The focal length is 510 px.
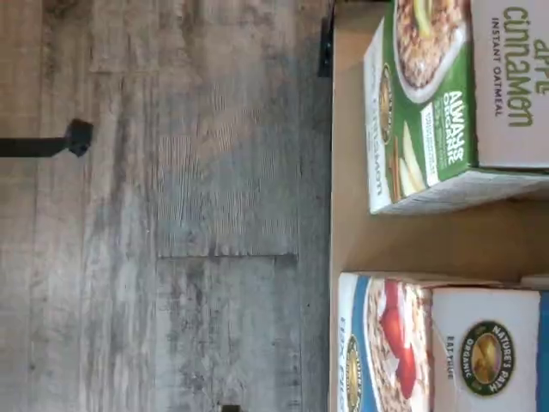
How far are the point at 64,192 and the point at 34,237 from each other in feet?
0.163

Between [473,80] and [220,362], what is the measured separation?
0.351 m

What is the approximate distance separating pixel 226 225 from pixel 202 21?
0.200m

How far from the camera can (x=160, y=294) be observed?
1.570 feet

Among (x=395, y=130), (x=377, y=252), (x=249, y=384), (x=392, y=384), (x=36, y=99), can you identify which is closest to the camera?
(x=392, y=384)

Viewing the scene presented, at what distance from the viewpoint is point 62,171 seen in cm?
49.4

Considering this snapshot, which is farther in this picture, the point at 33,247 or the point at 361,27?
the point at 33,247

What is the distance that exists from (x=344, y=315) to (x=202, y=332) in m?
0.176

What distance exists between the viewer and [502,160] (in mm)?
202

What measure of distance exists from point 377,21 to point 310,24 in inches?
4.09

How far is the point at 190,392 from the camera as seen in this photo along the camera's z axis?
469 millimetres

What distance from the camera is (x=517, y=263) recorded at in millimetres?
396

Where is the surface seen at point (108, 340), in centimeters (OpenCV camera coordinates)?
(-15.9, 11.4, 47.6)

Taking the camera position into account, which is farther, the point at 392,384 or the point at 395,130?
the point at 395,130

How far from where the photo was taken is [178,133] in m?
0.494

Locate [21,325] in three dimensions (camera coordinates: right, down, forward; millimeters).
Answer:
(-240, 102, 481)

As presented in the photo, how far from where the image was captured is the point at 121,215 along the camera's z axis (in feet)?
1.600

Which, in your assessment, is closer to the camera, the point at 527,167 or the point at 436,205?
the point at 527,167

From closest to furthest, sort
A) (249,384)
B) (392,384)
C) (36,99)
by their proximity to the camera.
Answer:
(392,384) < (249,384) < (36,99)

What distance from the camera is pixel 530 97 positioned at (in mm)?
205

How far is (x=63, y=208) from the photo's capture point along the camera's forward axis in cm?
49.1

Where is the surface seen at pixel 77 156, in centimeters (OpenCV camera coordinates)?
(-19.4, -5.6, 49.5)

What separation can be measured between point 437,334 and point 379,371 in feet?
0.242
